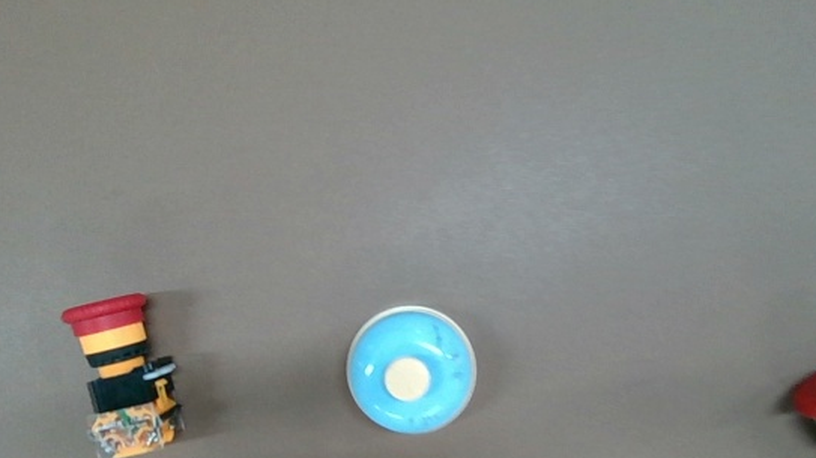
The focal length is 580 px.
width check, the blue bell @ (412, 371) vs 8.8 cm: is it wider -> No
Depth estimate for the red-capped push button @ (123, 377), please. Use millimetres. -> ~278 mm
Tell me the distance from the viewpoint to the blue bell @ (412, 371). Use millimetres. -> ~264 mm
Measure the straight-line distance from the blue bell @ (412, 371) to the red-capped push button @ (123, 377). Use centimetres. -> ~13.9 cm
